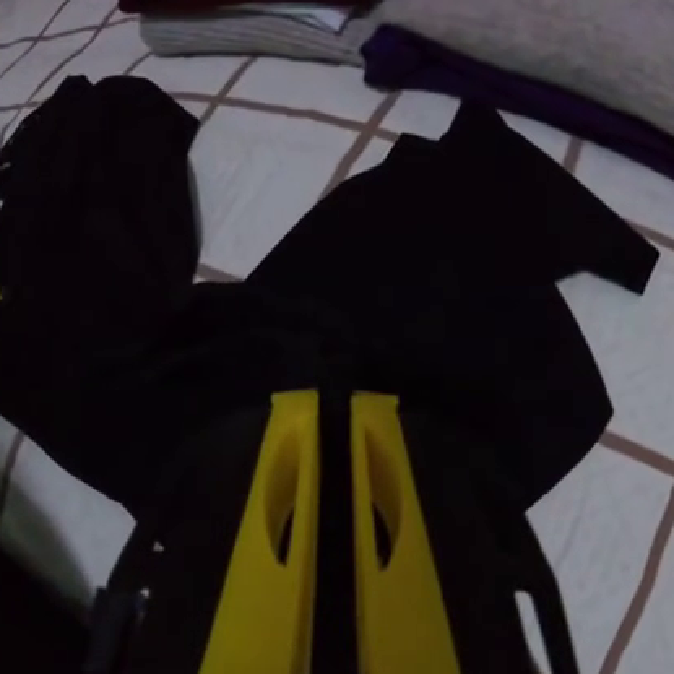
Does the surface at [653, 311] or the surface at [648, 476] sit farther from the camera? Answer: I'd go with the surface at [653, 311].
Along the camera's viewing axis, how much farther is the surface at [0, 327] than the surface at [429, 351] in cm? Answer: By about 7 centimetres.
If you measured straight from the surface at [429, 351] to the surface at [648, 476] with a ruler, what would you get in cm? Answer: It's about 19 centimetres.
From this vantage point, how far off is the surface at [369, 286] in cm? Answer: It's 36 centimetres away.
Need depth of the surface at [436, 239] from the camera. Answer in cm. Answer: 36 centimetres, roughly.
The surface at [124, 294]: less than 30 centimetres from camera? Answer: no
